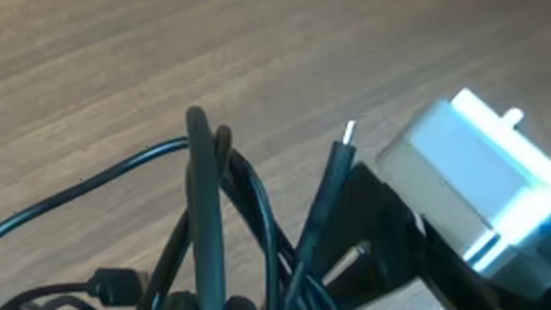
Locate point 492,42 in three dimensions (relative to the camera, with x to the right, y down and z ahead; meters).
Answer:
(0.179, -0.095, 0.565)

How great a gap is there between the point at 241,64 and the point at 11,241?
203 millimetres

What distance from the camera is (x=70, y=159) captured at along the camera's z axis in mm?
430

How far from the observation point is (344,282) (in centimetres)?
26.6

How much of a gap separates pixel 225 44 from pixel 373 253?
0.905 feet

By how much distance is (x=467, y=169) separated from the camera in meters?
0.16

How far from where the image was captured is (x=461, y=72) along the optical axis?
0.54m

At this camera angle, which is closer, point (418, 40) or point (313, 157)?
point (313, 157)

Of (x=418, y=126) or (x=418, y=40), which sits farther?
(x=418, y=40)

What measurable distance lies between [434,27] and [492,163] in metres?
0.42

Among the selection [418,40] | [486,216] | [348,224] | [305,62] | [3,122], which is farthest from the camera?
[418,40]

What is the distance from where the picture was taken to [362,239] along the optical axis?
246mm

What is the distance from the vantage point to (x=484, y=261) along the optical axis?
0.508 feet

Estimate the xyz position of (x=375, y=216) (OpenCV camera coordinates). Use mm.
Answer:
(35, 21, 243)

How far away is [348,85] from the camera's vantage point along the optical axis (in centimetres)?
50.9

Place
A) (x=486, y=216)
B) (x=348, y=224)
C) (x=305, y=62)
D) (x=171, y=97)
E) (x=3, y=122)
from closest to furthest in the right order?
1. (x=486, y=216)
2. (x=348, y=224)
3. (x=3, y=122)
4. (x=171, y=97)
5. (x=305, y=62)

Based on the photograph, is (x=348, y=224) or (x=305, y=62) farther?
(x=305, y=62)

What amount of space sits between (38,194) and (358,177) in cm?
25.2

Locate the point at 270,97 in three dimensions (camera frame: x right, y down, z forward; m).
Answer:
(-0.004, -0.043, 0.487)

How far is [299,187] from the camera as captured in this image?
0.47 meters

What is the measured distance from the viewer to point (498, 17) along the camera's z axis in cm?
57.6

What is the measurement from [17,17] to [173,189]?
170 millimetres

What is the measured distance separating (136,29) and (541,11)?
35.4 centimetres
